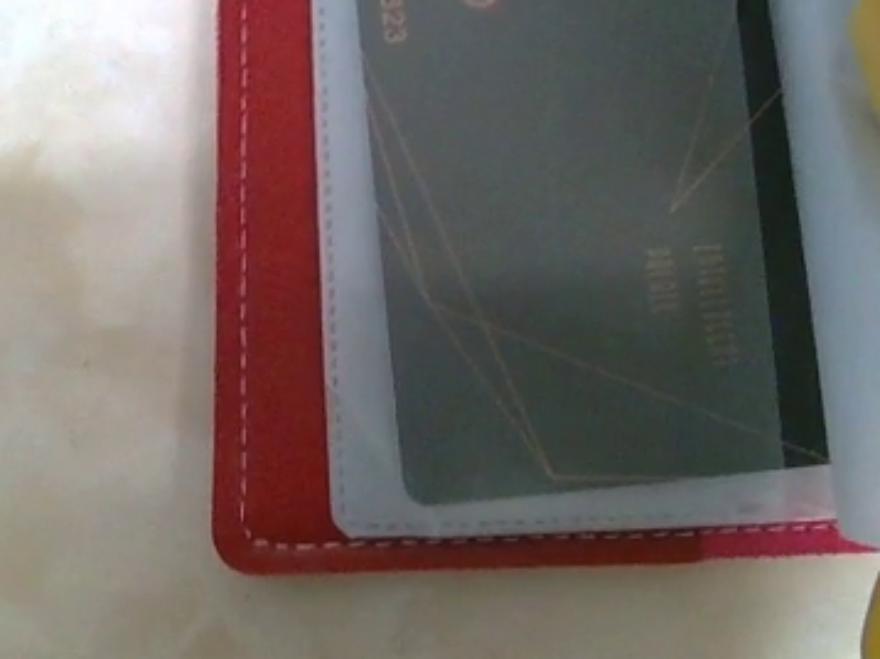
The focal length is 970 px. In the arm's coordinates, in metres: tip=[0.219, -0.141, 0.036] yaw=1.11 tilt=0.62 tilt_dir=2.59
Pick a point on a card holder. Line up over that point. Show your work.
Card holder: pixel (266, 163)
Spot straight below the gripper: (389, 564)
Offset right in the image ≈ -0.015 m
Offset up in the image ≈ 0.048 m
Image right, in the arm's axes = (cos(yaw), sin(yaw)) = (cos(1.11), sin(1.11)) = (0.445, 0.896)
Image up, in the arm's axes = (-sin(yaw), cos(yaw)) = (-0.896, 0.445)
Move = offset right × image right + offset up × image up = -0.015 × (0.445, 0.896) + 0.048 × (-0.896, 0.445) = (-0.050, 0.008) m
Target = tip + move = (0.219, -0.141) + (-0.050, 0.008) = (0.169, -0.133) m
Distance to move = √((-0.050)² + 0.008²) = 0.051 m
Already lined up (within 0.02 m)? 0.051 ≥ 0.02, so no
